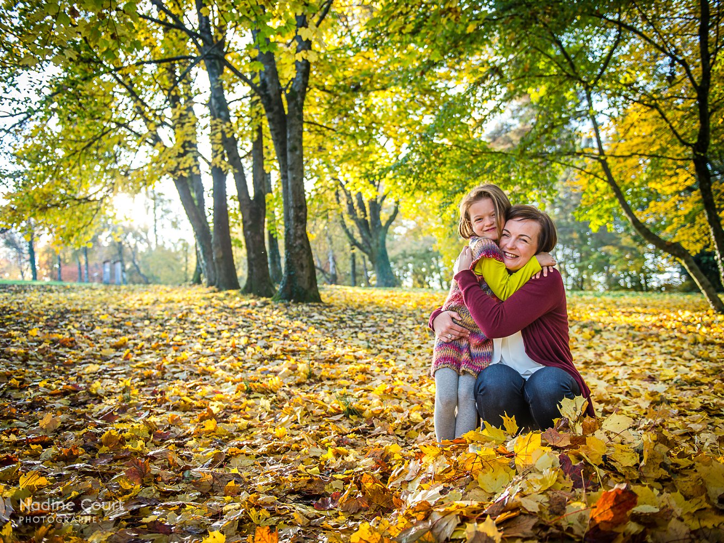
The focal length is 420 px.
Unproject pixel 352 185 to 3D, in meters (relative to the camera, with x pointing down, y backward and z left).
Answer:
(-2.36, -11.58, 0.26)

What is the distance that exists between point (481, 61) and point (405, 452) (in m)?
8.76

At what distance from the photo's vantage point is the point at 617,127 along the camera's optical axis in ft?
29.4

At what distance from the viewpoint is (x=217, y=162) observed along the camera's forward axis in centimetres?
1079

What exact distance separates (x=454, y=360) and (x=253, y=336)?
160 inches

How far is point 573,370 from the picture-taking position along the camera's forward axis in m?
2.13

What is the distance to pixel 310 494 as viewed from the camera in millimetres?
2220

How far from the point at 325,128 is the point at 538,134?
500 cm

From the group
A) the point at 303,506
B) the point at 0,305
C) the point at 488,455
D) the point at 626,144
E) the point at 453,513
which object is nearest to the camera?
the point at 453,513

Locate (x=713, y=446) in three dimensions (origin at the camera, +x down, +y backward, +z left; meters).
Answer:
(0.87, -2.07, -1.75)

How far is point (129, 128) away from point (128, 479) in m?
8.54

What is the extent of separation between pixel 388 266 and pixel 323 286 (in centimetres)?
576

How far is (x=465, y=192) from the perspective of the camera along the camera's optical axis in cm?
879

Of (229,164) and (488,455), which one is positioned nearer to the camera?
(488,455)

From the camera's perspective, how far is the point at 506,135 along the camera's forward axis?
20.6 meters

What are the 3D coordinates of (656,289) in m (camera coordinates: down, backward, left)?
(1.00, -22.61, -15.95)

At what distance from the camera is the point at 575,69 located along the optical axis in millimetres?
7459

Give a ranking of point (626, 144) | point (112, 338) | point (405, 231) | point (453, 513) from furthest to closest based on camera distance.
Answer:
point (405, 231)
point (626, 144)
point (112, 338)
point (453, 513)

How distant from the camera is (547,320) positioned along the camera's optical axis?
2.20 metres

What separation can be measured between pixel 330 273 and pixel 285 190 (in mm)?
19795

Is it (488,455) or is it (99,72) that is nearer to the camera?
(488,455)

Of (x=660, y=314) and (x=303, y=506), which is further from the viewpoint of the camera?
(x=660, y=314)

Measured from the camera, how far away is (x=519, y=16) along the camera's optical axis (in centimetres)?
660
